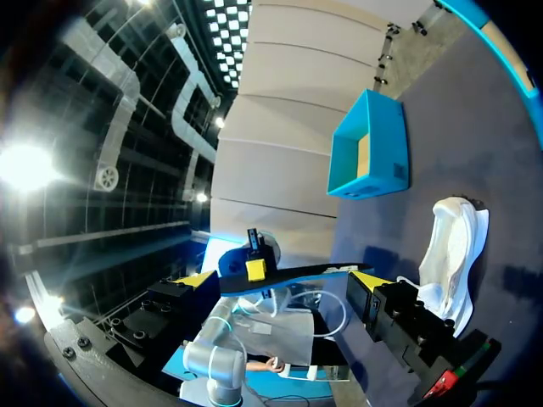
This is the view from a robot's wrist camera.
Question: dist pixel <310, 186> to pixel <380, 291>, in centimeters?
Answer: 189.6 cm

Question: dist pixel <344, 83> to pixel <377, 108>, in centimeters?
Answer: 201.6 cm

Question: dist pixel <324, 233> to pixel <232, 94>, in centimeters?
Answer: 542.7 cm

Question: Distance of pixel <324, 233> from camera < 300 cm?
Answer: yep

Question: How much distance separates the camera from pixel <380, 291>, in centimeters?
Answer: 7.0 cm

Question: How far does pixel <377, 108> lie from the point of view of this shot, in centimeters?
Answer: 41.3 cm

